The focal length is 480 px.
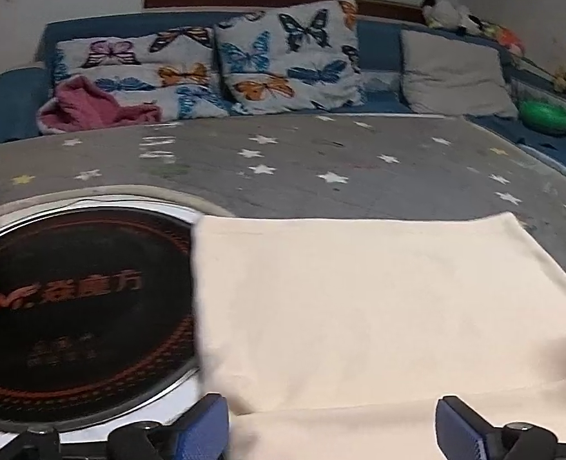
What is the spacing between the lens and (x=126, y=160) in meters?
0.49

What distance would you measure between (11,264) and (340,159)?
1.169ft

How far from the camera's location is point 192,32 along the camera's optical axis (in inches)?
68.61

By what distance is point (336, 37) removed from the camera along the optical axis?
1.91 metres

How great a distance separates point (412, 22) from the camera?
2.32 meters

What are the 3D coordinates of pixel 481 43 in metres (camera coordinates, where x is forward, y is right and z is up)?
(2.256, 1.021, 1.024)

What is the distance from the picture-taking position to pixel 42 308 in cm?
28.8

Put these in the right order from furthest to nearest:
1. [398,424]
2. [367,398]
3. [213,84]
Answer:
[213,84] → [367,398] → [398,424]

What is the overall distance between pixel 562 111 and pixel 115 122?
192.3 centimetres

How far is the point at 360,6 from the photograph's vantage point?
2298 millimetres

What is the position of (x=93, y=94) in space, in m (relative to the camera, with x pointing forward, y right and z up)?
(1.461, -0.632, 0.460)

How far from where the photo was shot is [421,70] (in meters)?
2.10

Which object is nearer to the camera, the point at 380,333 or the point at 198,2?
the point at 380,333

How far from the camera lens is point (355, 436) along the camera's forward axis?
0.20 m

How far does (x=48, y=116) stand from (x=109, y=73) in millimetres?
300

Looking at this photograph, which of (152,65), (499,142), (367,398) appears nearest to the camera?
(367,398)

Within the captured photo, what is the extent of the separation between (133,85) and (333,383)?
1.60m

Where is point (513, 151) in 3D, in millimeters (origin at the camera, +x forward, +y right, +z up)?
(643, 335, 123)

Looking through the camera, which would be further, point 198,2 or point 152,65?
point 198,2

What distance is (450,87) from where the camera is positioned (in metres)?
2.10

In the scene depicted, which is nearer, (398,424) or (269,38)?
(398,424)

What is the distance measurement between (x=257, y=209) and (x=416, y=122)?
394 mm

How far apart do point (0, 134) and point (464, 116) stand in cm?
184.1
